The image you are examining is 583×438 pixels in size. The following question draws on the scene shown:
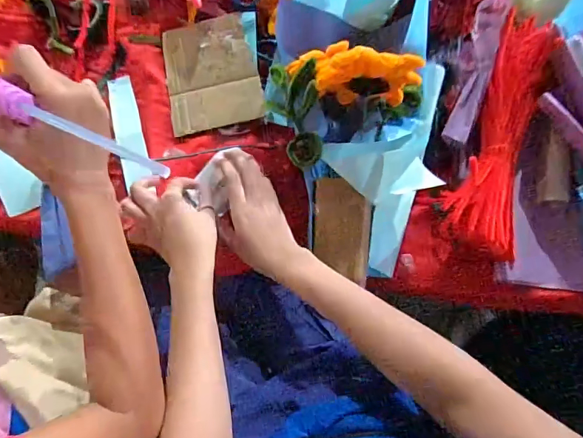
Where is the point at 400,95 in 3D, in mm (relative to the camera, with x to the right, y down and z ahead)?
(130, -146, 519)

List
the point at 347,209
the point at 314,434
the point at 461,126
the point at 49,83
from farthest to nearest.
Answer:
the point at 461,126, the point at 347,209, the point at 314,434, the point at 49,83

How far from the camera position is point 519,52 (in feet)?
1.73

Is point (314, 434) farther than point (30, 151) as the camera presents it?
Yes

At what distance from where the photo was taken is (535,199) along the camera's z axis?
546mm

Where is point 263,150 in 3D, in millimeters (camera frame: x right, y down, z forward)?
(-37, -89, 564)

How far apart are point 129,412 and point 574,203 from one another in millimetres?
533

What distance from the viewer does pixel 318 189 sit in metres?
0.49

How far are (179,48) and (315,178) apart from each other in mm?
271

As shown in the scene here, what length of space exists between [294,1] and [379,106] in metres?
0.18

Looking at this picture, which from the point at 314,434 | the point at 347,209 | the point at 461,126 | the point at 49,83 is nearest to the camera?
the point at 49,83

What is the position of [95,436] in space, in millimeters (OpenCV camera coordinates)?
(-143, 159, 291)

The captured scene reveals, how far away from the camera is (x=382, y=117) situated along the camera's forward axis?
0.53 m

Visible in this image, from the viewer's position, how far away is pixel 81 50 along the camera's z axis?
58.3cm

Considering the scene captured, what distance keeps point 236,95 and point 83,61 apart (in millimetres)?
216

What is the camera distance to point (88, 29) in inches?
22.92

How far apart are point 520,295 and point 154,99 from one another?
551 millimetres

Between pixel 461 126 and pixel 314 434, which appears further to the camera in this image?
pixel 461 126

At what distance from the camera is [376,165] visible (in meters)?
0.46

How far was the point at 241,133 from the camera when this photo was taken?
22.45 inches

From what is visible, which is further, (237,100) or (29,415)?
(237,100)

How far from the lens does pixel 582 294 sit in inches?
19.62

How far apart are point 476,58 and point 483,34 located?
30 millimetres
